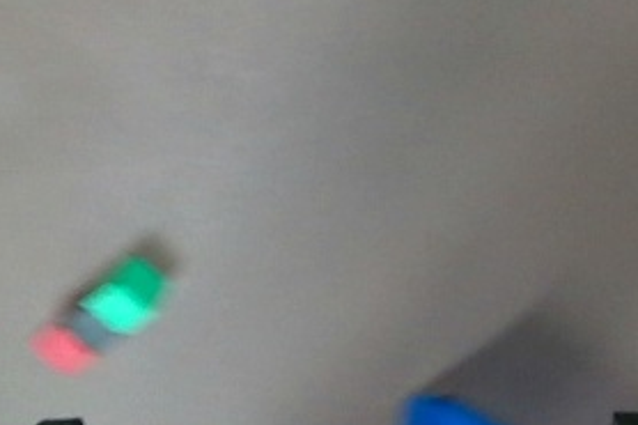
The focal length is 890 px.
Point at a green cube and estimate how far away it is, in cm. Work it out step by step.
Position in the image: (125, 302)
Opposite edges: (103, 322), (160, 269)
Size in pixels = sqrt((160 - 103)^2 + (322 - 269)^2) = 78 px
Actual size ≈ 5.5 cm
Depth = focal length * actual size / size in pixels = 890 * 5.5 / 78 = 62.8 cm
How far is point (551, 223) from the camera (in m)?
0.605
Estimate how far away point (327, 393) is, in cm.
70.3
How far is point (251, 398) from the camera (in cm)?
71.6
